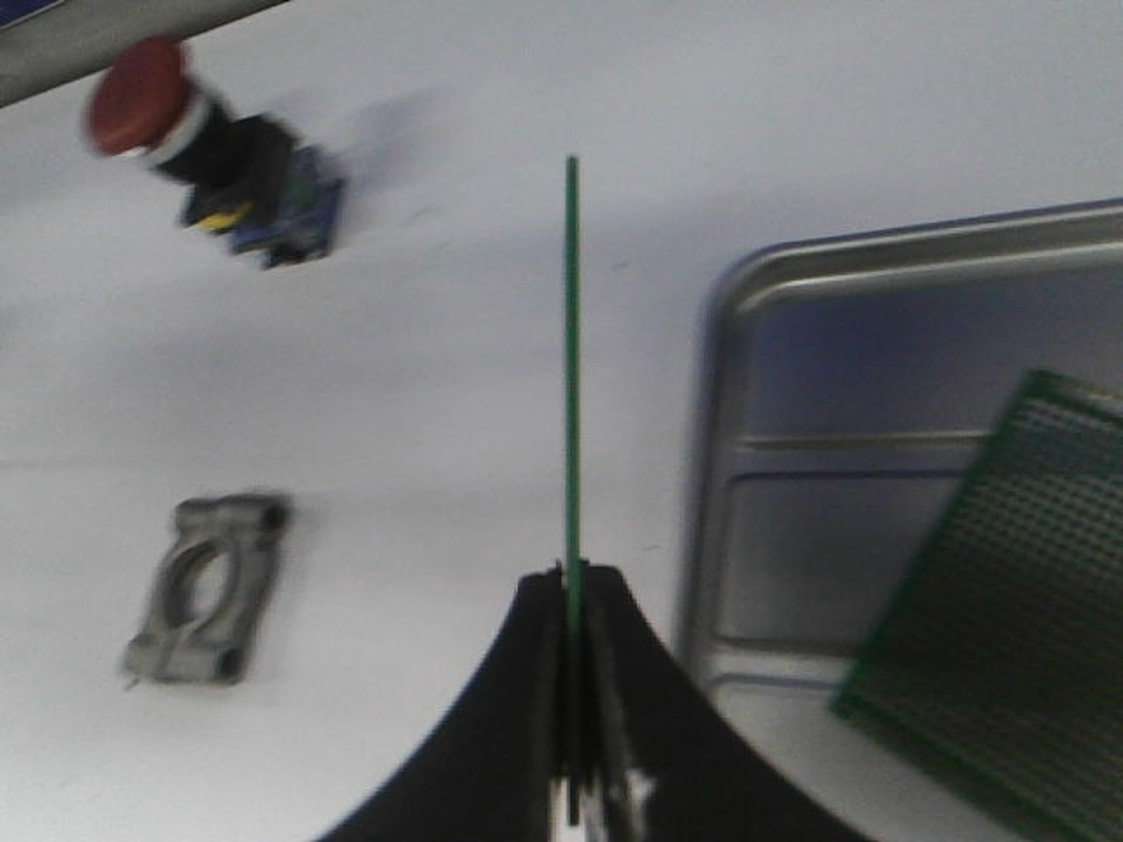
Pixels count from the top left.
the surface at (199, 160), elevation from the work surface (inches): 2.1
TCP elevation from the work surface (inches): 3.4
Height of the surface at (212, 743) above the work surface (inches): 0.0
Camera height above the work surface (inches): 7.7
